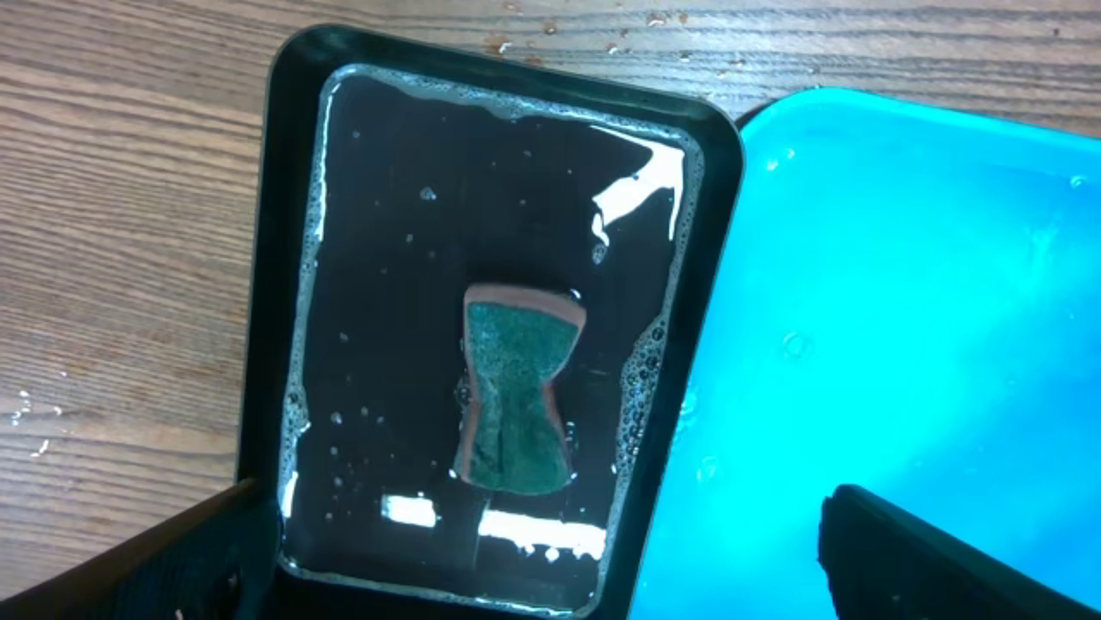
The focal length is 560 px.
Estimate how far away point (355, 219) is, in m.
0.257
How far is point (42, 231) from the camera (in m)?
0.264
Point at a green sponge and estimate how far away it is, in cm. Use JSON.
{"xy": [518, 395], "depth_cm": 25.2}
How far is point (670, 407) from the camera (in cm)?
26.1
